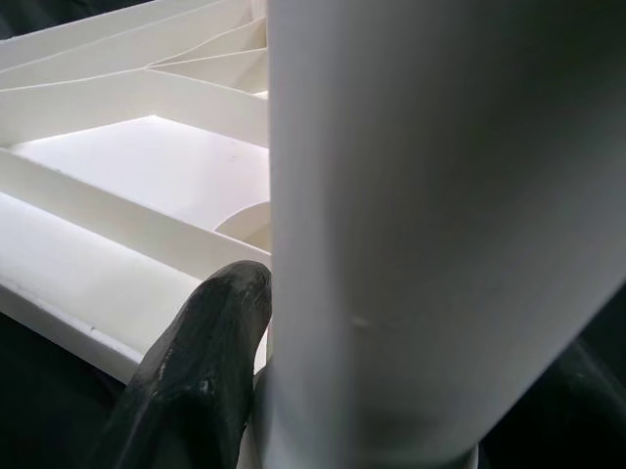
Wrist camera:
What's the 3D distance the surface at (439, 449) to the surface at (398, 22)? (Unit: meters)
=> About 0.061 meters.
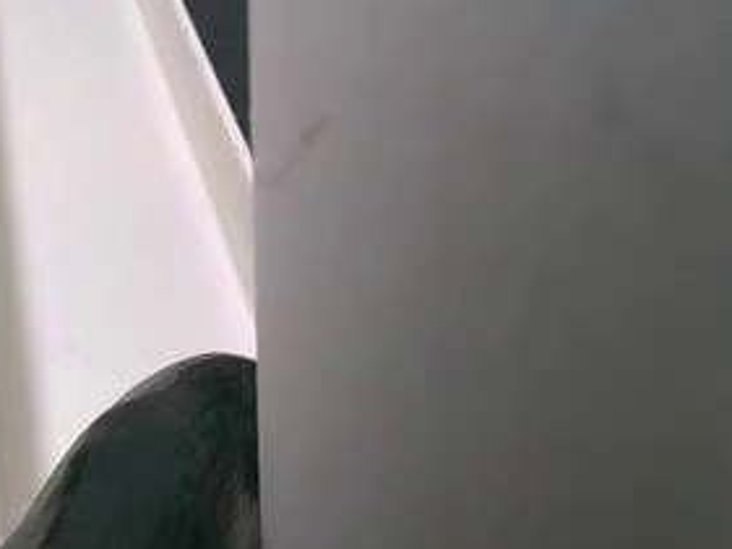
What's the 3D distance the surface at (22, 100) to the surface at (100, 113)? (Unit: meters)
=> About 0.020 meters.
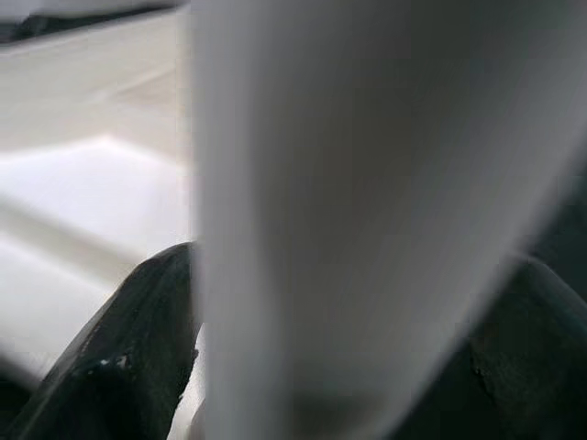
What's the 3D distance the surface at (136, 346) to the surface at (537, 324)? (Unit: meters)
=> About 0.072 meters.
